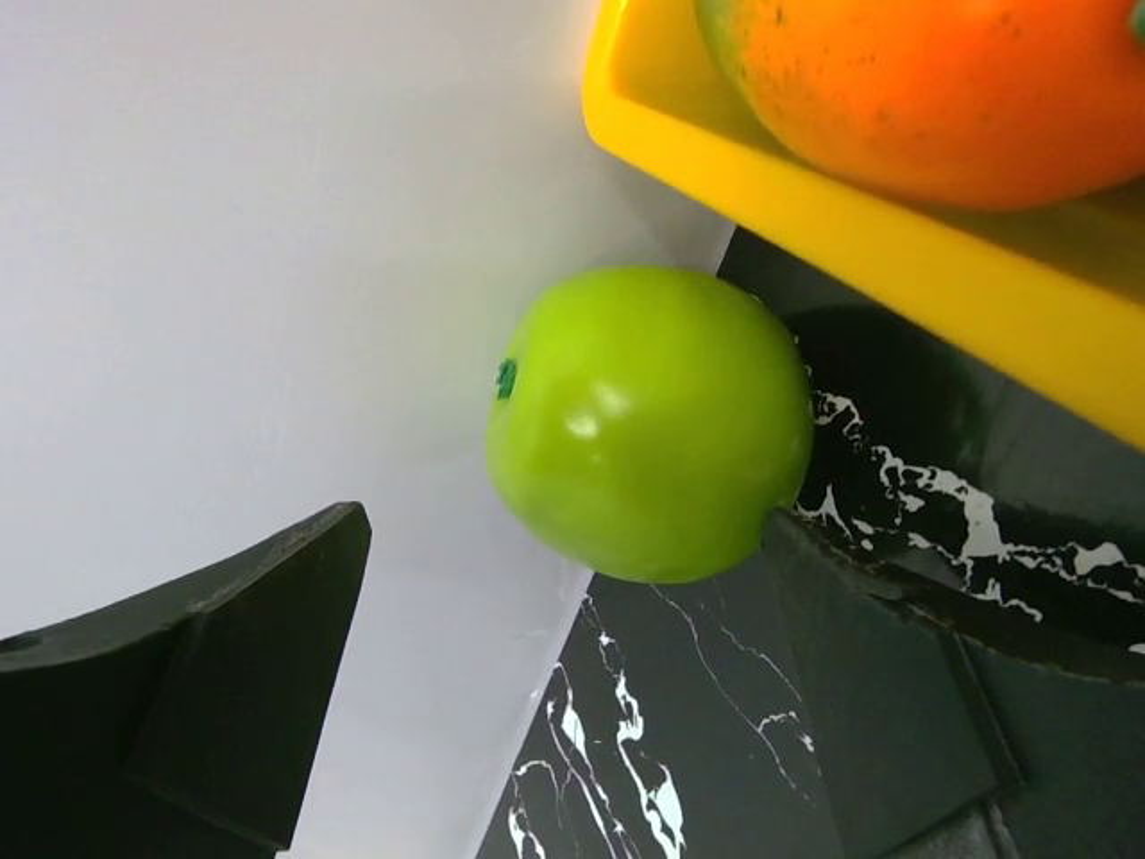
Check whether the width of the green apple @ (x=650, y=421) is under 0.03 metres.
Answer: no
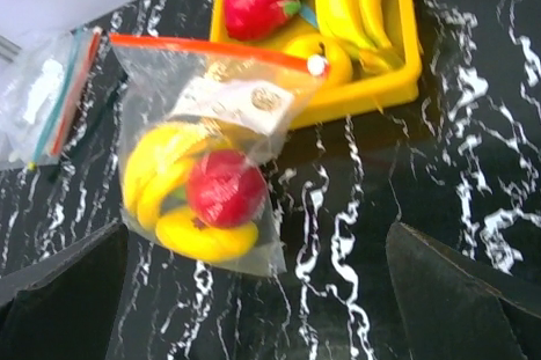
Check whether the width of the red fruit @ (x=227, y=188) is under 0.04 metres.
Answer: no
